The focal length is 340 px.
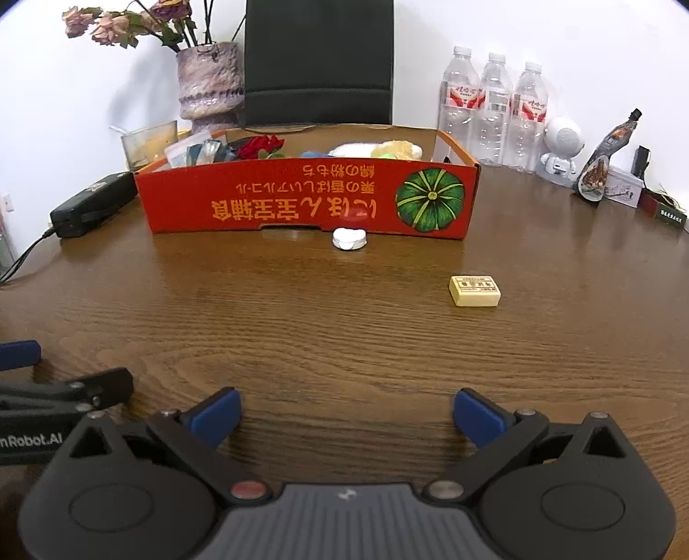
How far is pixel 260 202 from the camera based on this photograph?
0.947 feet

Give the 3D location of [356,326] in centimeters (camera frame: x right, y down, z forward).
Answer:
(0.7, 2.8, 19.9)

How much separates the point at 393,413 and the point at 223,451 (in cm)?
8.1

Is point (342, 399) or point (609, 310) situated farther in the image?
point (609, 310)

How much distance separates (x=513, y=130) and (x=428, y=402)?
0.580m

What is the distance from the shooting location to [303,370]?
17.0cm

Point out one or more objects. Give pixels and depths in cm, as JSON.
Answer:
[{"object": "desk", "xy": [348, 348], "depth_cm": 18.4}, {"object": "red box", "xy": [303, 203], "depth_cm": 28.7}]

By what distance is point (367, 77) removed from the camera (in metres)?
0.466

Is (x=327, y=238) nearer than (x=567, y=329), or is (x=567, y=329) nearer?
(x=567, y=329)

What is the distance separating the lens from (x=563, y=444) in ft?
0.226

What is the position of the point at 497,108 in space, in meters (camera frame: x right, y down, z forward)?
(0.271, -0.316, 0.504)

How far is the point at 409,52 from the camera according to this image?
51.9 centimetres

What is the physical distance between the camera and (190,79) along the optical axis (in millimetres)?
490

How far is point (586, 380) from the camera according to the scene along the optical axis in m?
0.156

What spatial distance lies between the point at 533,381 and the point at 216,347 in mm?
183

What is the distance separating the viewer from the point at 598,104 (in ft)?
1.526

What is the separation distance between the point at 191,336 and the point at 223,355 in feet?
0.100

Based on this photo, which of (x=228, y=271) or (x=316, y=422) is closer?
(x=316, y=422)
